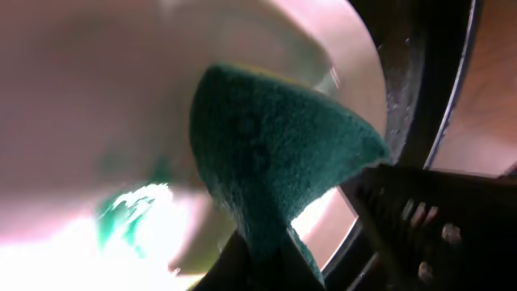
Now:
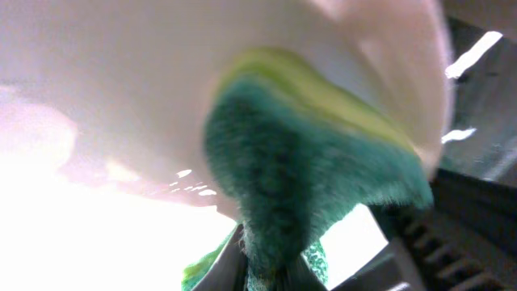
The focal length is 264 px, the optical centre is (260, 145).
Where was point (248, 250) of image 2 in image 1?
moved
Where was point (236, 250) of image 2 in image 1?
on the gripper
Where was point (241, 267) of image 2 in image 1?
on the gripper
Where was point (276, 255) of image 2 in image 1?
on the gripper
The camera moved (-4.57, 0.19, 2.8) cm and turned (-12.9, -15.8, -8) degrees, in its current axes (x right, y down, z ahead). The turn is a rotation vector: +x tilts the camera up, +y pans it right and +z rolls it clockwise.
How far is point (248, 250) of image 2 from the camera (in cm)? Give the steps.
Same point in image 1: it moved, so can't triangulate
Depth ≈ 7.3 cm
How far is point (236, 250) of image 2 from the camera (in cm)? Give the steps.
Same point in image 1: it moves with the camera, so can't triangulate
Depth ≈ 7.2 cm
